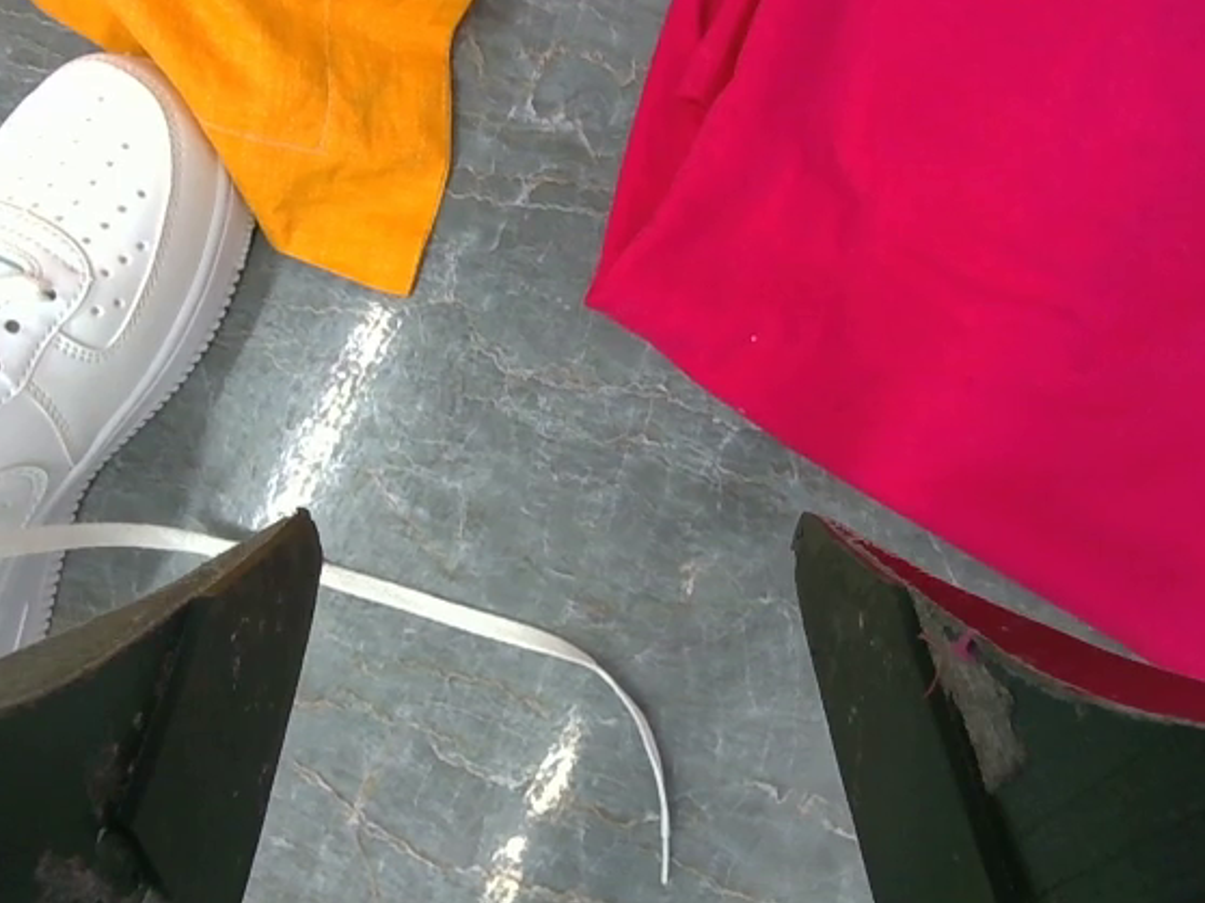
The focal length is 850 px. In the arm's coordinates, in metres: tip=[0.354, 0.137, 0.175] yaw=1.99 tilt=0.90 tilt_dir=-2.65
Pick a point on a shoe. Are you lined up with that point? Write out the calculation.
Shoe: pixel (63, 290)
Going straight down, the gripper lands at: (596, 490)
Gap right in the image ~ -0.158 m
Gap up in the image ~ 0.065 m
Image right, in the arm's axes = (cos(yaw), sin(yaw)) = (cos(1.99), sin(1.99)) = (-0.407, 0.913)
Image up, in the arm's axes = (-sin(yaw), cos(yaw)) = (-0.913, -0.407)
Move = gap right * image right + gap up * image up = -0.158 * (-0.407, 0.913) + 0.065 * (-0.913, -0.407) = (0.005, -0.171) m
New position = tip + move = (0.354, 0.137) + (0.005, -0.171) = (0.359, -0.034) m
Distance to move = sqrt(0.005**2 + (-0.171)**2) = 0.171 m
Lined up (within 0.02 m)? 0.171 >= 0.02, so no
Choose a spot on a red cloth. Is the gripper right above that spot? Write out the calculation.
Red cloth: pixel (938, 212)
Going straight down, the gripper lands at: (596, 490)
Gap right in the image ~ 0.116 m
Gap up in the image ~ 0.093 m
Image right, in the arm's axes = (cos(yaw), sin(yaw)) = (cos(1.99), sin(1.99)) = (-0.407, 0.913)
Image up, in the arm's axes = (-sin(yaw), cos(yaw)) = (-0.913, -0.407)
Move = gap right * image right + gap up * image up = 0.116 * (-0.407, 0.913) + 0.093 * (-0.913, -0.407) = (-0.132, 0.068) m
New position = tip + move = (0.354, 0.137) + (-0.132, 0.068) = (0.222, 0.205) m
Distance to move = sqrt((-0.132)**2 + 0.068**2) = 0.148 m
Lined up (within 0.02 m)? 0.148 >= 0.02, so no
